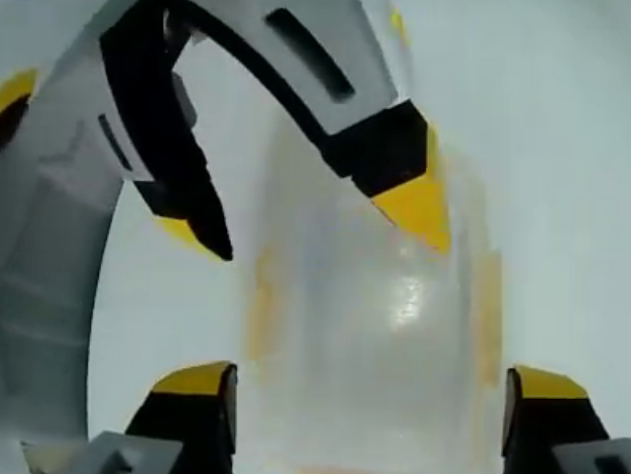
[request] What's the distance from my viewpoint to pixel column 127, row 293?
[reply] 28.2 cm
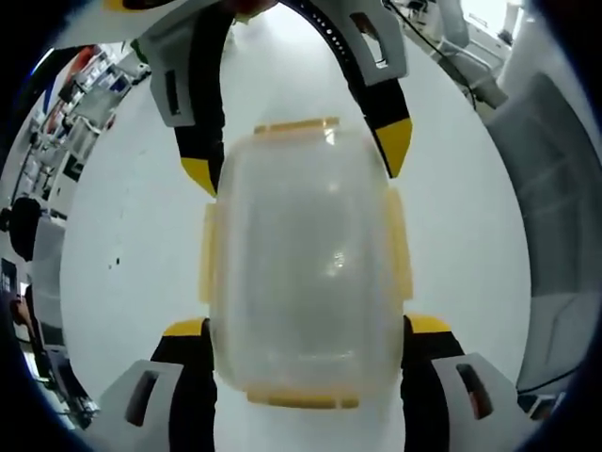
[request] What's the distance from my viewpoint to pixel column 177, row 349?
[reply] 6.0 cm
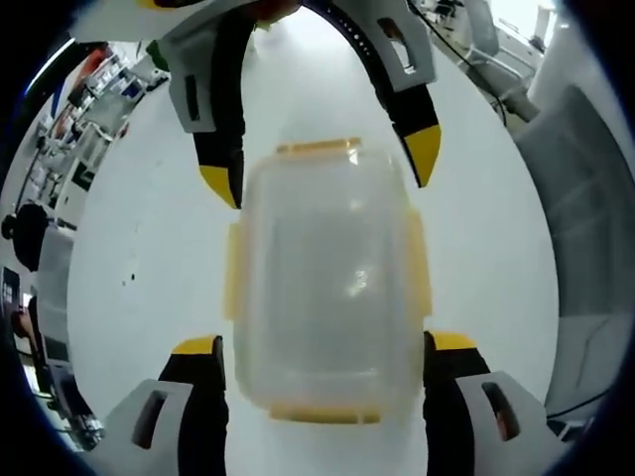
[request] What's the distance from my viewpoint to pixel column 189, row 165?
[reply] 25.9 cm
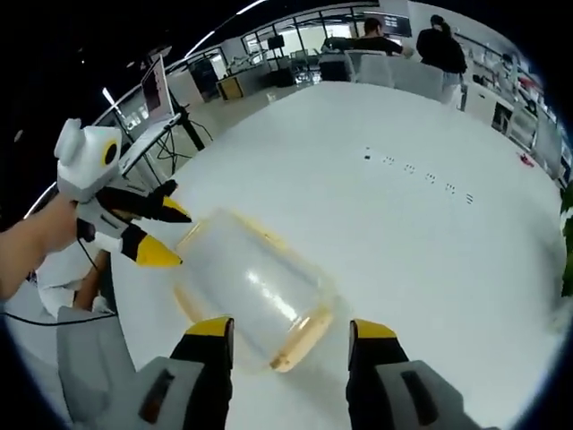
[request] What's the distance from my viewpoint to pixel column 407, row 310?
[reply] 16.5 cm
